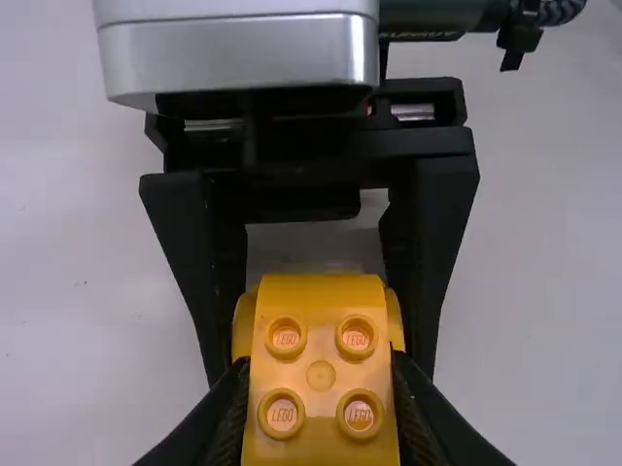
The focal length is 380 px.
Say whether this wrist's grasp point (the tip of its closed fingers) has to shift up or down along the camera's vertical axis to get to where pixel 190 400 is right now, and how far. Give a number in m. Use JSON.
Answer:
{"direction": "down", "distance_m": 0.026}

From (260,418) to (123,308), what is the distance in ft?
0.363

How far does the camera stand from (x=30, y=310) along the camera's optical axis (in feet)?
0.527

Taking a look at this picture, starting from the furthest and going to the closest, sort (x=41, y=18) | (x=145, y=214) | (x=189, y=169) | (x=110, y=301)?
1. (x=41, y=18)
2. (x=145, y=214)
3. (x=110, y=301)
4. (x=189, y=169)

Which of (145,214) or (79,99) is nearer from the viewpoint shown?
(145,214)

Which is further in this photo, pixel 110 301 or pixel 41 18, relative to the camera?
pixel 41 18

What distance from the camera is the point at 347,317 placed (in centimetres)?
8.5

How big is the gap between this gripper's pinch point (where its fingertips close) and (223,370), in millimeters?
37

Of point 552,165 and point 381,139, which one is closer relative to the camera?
point 381,139

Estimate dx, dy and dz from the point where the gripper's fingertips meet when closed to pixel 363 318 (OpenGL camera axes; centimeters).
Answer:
(1.0, 1.6, 1.0)

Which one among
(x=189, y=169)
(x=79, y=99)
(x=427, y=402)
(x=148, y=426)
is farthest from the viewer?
(x=79, y=99)

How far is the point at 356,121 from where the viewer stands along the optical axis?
109 millimetres

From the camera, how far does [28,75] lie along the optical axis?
0.266m

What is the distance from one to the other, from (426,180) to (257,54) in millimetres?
63

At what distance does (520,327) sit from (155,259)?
0.527 ft

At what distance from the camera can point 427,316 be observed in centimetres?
11.4

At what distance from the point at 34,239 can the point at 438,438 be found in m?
0.203

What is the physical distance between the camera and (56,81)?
262 mm

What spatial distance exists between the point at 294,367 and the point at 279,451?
17 millimetres

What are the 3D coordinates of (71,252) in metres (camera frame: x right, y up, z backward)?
(-0.117, -0.008, -0.177)

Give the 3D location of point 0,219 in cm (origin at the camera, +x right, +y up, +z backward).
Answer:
(-16.1, 0.9, -19.0)

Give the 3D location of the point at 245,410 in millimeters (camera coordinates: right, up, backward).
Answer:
(-15, -36, -77)

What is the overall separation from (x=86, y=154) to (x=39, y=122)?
51 millimetres

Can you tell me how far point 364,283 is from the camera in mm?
97

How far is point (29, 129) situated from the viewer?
23.2 centimetres

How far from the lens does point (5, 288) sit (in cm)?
16.7

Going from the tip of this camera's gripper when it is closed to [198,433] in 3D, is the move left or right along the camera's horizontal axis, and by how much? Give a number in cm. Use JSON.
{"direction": "left", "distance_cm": 1.9}
